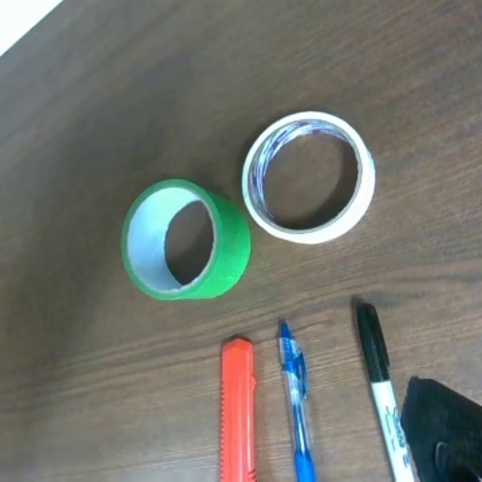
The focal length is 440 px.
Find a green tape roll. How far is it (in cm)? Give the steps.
Position in the image: (173, 193)
Edges: (122, 239), (249, 239)
Size in the image = 249 − 122 = 127 px
Physical size ≈ 9.9 cm
Depth = focal length × physical size / size in the image = 440 × 9.9 / 127 = 34.3 cm
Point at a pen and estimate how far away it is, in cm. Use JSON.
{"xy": [372, 343], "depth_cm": 28.3}
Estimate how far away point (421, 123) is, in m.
0.290
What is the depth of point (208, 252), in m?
0.362
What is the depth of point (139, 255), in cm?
34.9
